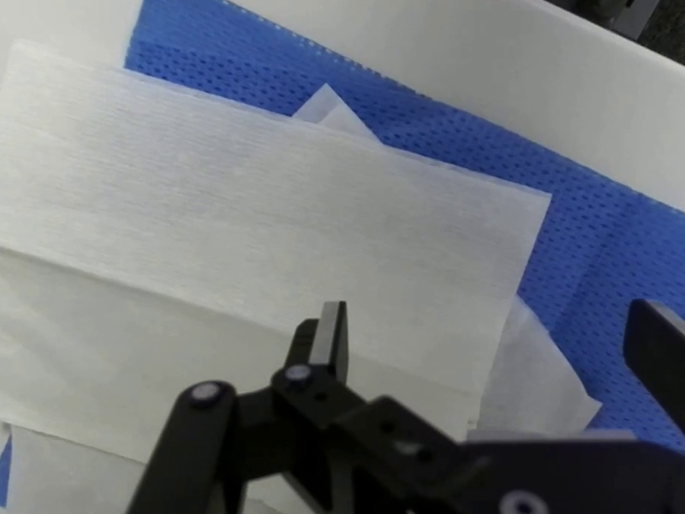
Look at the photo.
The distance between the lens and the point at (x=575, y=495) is 0.073 metres.
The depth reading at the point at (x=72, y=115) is 0.193 metres.
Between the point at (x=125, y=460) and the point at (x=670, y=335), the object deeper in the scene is the point at (x=125, y=460).
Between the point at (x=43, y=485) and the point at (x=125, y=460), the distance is 0.045 metres.
